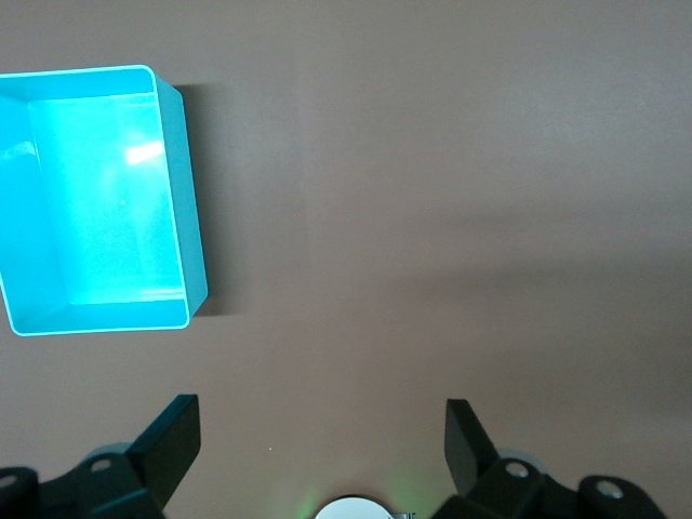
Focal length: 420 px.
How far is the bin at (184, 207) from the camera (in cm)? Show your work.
Physical size ≈ 32.7 cm
Edges: (94, 68), (106, 330)
Size in pixels = √((106 - 94)² + (330 - 68)²) = 262 px
Distance from the camera = focal length × physical size / size in pixels = 420 × 32.7 / 262 = 52.4 cm
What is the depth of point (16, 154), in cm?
57.0
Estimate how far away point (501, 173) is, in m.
0.591
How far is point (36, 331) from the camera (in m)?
0.551
